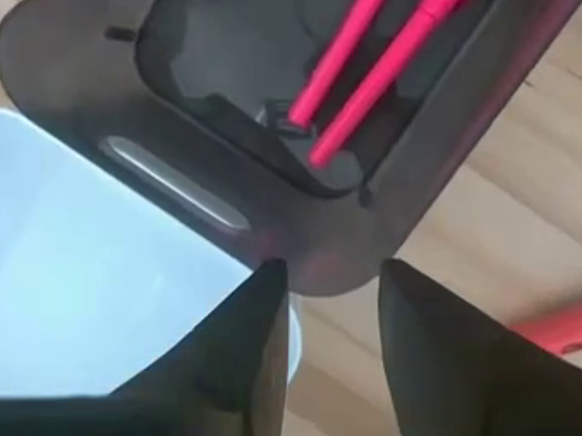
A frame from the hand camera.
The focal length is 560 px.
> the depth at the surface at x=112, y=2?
Depth: 22.1 centimetres.
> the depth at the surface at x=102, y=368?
Depth: 28.5 centimetres.
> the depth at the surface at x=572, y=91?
Depth: 22.3 centimetres.
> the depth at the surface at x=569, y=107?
Depth: 22.4 centimetres.
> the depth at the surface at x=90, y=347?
Depth: 28.2 centimetres.
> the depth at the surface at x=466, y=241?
Depth: 24.4 centimetres.
